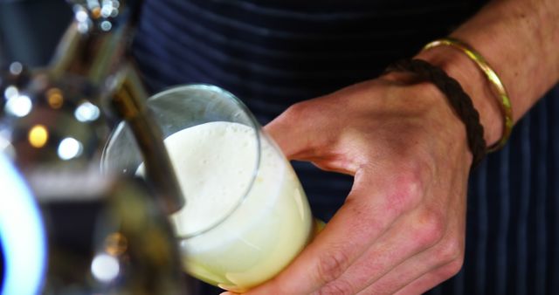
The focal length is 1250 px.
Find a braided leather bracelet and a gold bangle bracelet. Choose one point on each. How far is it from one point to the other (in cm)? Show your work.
Braided leather bracelet: pixel (453, 100), depth ≈ 67.0 cm
Gold bangle bracelet: pixel (490, 78), depth ≈ 70.0 cm
Gap across the image ≈ 2.8 cm
Depth gap = 70.0 - 67.0 = 3.0 cm
Straight-line distance = sqrt(gap across the image^2 + depth gap^2) = sqrt(2.8^2 + 3.0^2) = 4.1 cm
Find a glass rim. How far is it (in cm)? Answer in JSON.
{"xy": [220, 96], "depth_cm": 59.7}
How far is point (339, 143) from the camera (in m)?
0.632
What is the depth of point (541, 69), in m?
0.745
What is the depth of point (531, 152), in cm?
81.2
